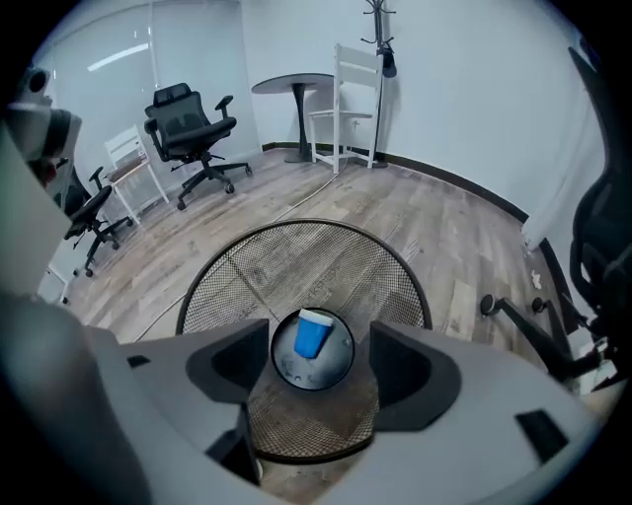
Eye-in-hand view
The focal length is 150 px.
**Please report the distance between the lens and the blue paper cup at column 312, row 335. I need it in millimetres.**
301mm

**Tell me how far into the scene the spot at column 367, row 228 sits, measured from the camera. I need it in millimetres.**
588mm

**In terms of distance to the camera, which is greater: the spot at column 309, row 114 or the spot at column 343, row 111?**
The spot at column 309, row 114

